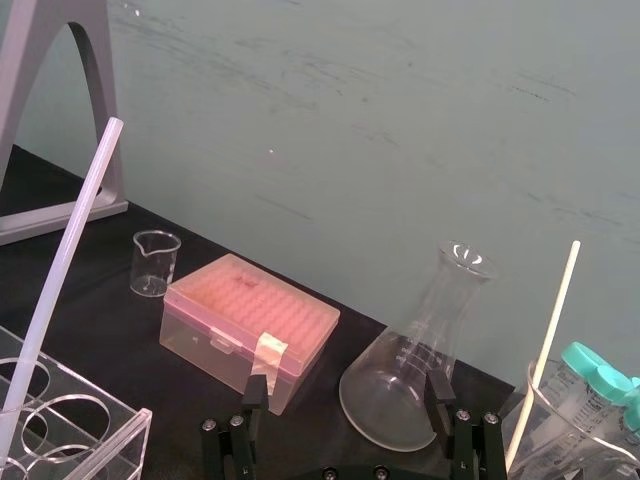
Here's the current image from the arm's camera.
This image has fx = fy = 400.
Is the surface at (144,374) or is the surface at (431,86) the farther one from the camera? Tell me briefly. The surface at (431,86) is more distant.
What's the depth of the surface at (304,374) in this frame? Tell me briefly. It's roughly 0.300 m from the lens.
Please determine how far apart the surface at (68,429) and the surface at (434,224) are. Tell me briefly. 0.554 m
